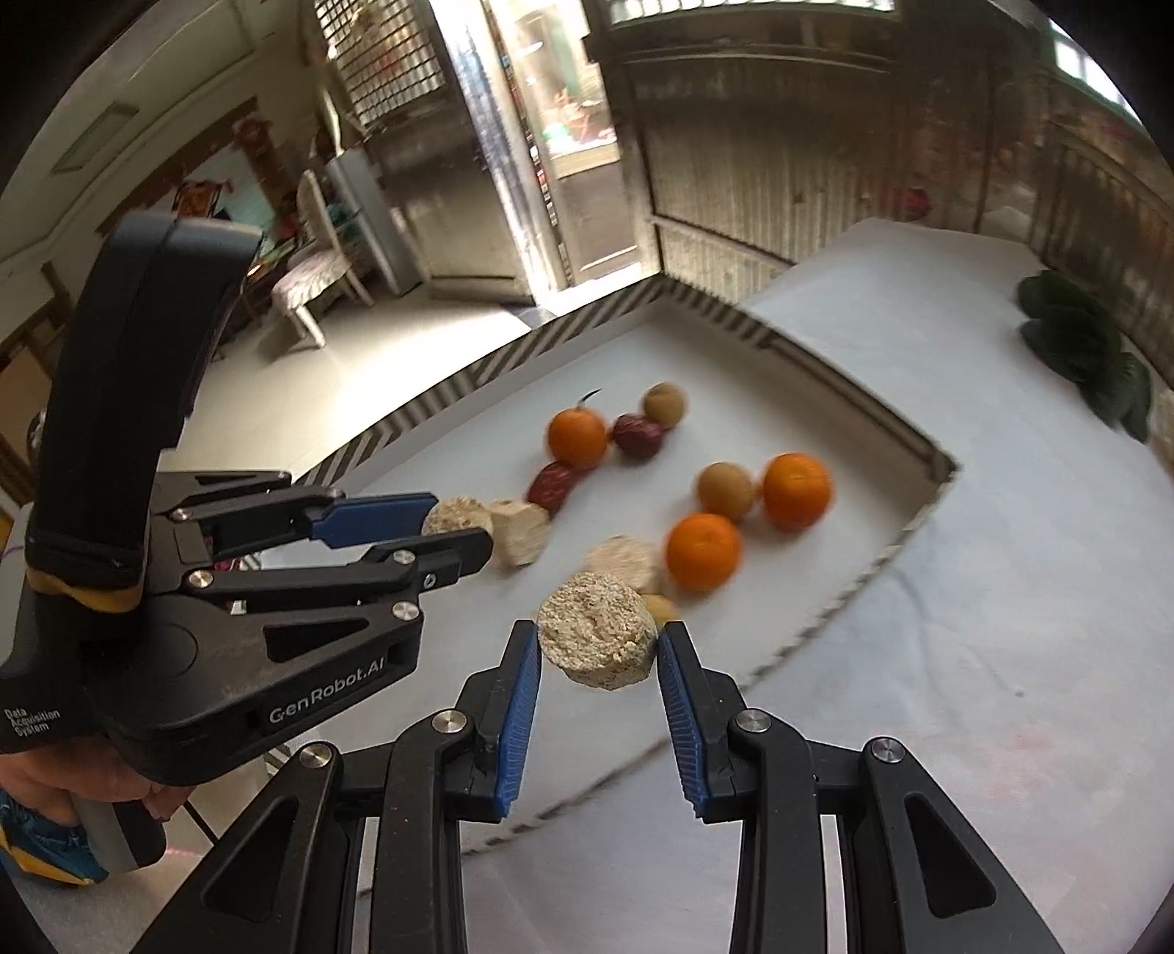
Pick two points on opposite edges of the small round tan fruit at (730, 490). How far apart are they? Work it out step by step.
Real size ~ 2.7 cm
Opposite edges: (697, 478), (755, 500)
Apparent size = sqrt((755 - 697)**2 + (500 - 478)**2) = 62 px
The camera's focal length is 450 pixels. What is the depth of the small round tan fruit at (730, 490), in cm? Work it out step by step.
Distance from the camera = focal length * real size / apparent size = 450 * 2.7 / 62 = 19.6 cm
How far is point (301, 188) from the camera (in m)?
1.704
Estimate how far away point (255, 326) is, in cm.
313.6
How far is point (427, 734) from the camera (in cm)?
7.3
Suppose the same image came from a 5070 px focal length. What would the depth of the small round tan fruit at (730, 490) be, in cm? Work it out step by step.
Distance from the camera = focal length * real size / apparent size = 5070 * 2.7 / 62 = 220.8 cm
